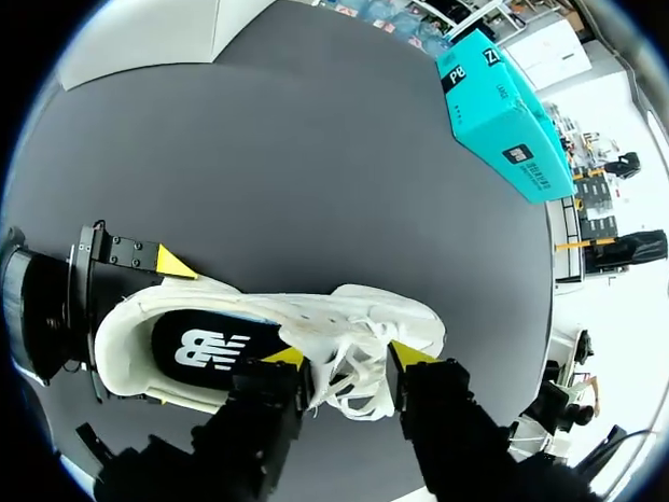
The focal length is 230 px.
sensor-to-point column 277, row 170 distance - 0.213 m
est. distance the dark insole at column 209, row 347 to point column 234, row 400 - 0.095 m
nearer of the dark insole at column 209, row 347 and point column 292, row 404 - point column 292, row 404
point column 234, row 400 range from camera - 0.064 m
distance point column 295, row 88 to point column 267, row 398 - 0.305 m
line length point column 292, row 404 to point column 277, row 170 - 0.202 m
